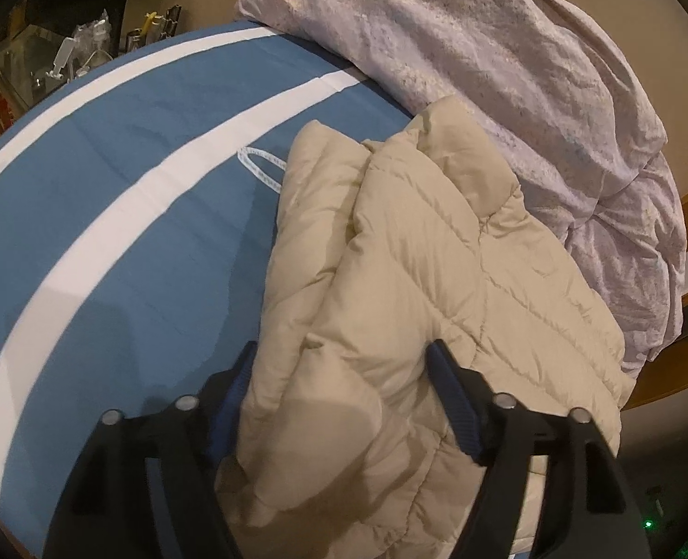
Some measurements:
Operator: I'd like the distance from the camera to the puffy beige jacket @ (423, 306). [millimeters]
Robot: The estimated depth of the puffy beige jacket @ (423, 306) from the camera is 114 mm.
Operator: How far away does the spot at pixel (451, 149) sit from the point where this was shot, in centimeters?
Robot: The spot at pixel (451, 149) appears at a camera distance of 14.2 cm.
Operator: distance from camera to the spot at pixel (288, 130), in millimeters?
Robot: The spot at pixel (288, 130) sits 190 mm from the camera.
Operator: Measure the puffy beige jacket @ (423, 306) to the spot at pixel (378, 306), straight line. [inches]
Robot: The segment joining the puffy beige jacket @ (423, 306) and the spot at pixel (378, 306) has a length of 1.1 in.
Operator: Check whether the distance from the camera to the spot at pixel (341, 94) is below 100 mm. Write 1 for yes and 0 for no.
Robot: 0
